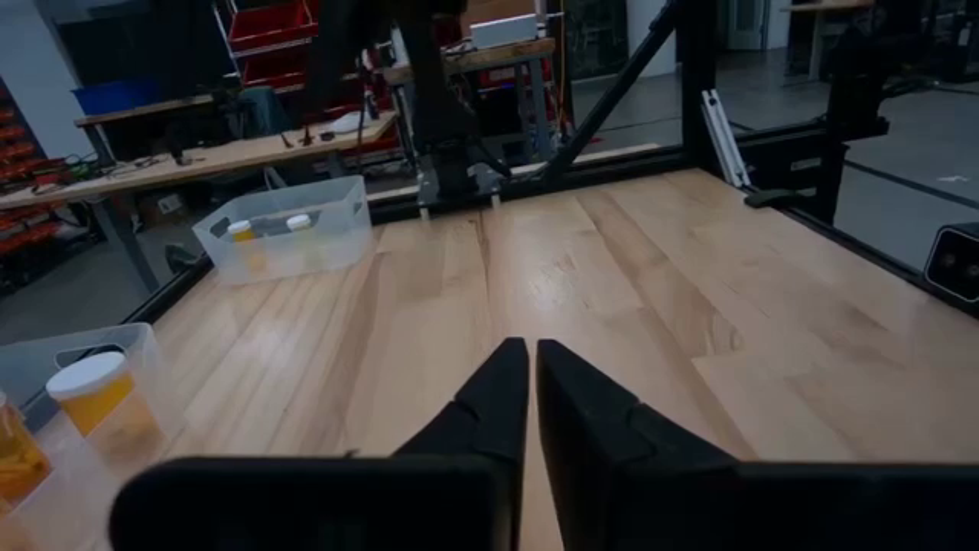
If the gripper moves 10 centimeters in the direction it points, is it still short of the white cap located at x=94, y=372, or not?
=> yes
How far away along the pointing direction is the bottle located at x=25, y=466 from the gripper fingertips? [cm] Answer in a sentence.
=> For the fingertips to be even with the bottle located at x=25, y=466, the arm must advance 17.6 centimeters.
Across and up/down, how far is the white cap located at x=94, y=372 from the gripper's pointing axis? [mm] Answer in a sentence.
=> The in-plane displacement from the gripper axis to the white cap located at x=94, y=372 amounts to 275 millimeters to the left and 113 millimeters down.
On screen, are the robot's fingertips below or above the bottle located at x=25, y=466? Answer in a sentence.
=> The robot's fingertips appear above the bottle located at x=25, y=466 in the photo.
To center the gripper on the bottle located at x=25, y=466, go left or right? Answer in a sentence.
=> With the gripper as reference, the bottle located at x=25, y=466 sits to the left.
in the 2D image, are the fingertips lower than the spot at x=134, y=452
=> No.
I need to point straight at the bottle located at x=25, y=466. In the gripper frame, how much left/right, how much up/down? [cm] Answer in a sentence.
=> The sideways and vertical offset from the gripper's axis to the bottle located at x=25, y=466 is 33.3 centimeters to the left and 18.0 centimeters down.
